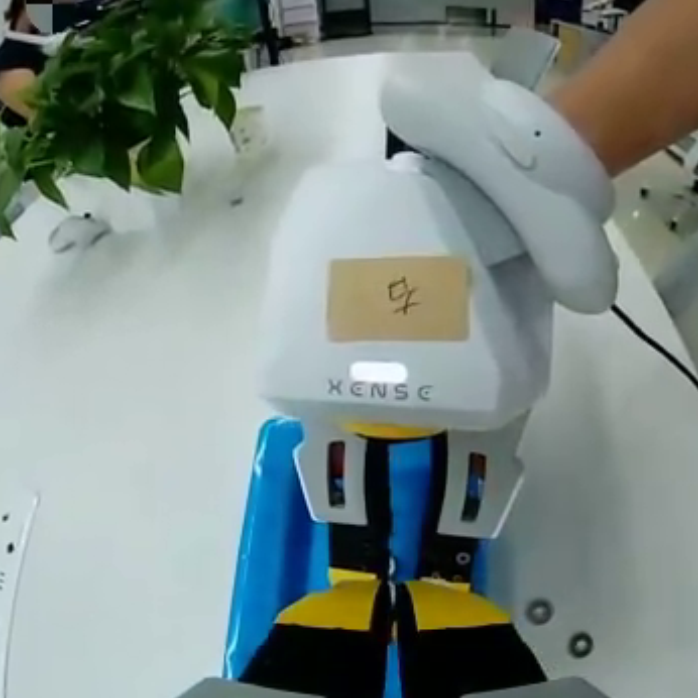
the tan label len (metres) ... 0.026
camera-to-blue container distance (metres) ... 0.239
measured distance the tan label @ (396, 297) to the blue container @ (285, 543) (metres) ... 0.207
